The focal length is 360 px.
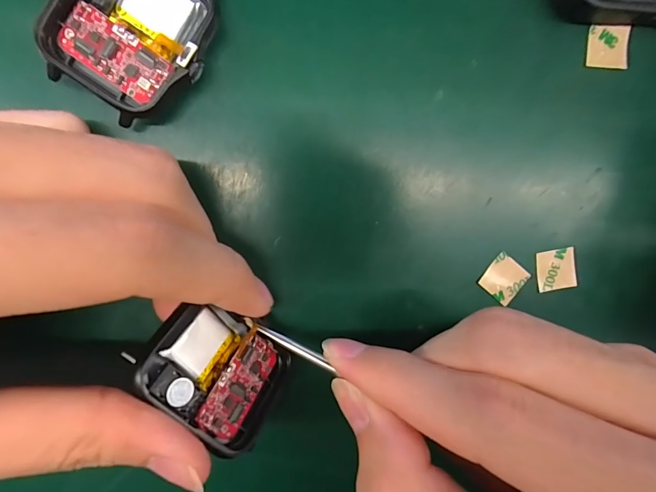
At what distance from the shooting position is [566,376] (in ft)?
0.278

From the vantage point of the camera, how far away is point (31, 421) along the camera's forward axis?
77 millimetres

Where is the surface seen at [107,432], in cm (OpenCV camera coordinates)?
(-5.0, 4.2, 8.2)

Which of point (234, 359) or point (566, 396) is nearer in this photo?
point (566, 396)

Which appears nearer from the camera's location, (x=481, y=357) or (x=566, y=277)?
(x=481, y=357)

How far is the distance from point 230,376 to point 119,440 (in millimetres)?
33

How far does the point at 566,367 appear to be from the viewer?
0.280 feet

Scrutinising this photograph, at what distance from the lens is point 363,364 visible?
104 millimetres

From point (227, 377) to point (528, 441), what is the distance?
0.261 feet

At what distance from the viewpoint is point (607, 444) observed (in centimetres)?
7.4

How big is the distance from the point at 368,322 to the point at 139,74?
0.351 feet

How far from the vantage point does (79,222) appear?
0.065 meters

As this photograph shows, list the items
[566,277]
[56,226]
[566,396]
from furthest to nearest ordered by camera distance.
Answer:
[566,277]
[566,396]
[56,226]

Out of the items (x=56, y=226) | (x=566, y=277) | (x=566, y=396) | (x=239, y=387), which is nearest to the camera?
(x=56, y=226)

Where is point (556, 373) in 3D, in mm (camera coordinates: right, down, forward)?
(54, 30, 85)

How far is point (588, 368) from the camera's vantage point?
0.085 metres

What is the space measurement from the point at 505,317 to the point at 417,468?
4.4 centimetres

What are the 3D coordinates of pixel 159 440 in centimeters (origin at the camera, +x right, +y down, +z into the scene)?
(-4.0, 4.6, 8.6)

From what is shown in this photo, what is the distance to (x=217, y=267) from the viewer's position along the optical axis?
0.087m

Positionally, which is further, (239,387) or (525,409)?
(239,387)

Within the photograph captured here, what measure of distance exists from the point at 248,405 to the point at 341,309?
4.4 cm

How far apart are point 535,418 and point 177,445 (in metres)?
0.083

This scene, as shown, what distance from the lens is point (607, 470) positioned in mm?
71
